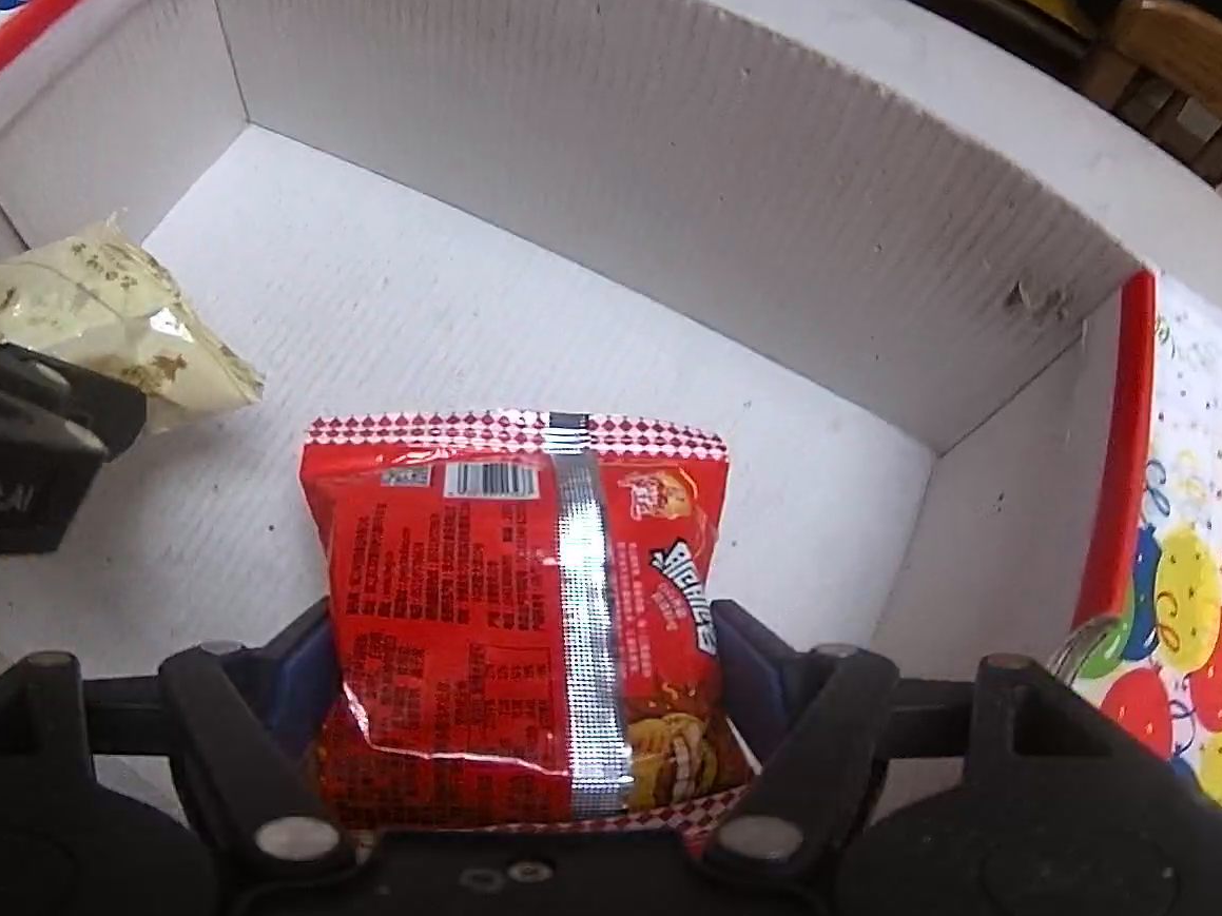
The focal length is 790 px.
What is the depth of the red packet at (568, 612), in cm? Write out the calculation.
True size ~ 6.5 cm
Opposite edges: (332, 628), (709, 604)
Apparent size = sqrt((709 - 332)**2 + (628 - 604)**2) = 378 px
Distance = focal length * true size / apparent size = 790 * 6.5 / 378 = 13.6 cm
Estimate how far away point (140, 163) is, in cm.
22.7
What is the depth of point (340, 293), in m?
0.242
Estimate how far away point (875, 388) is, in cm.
22.3
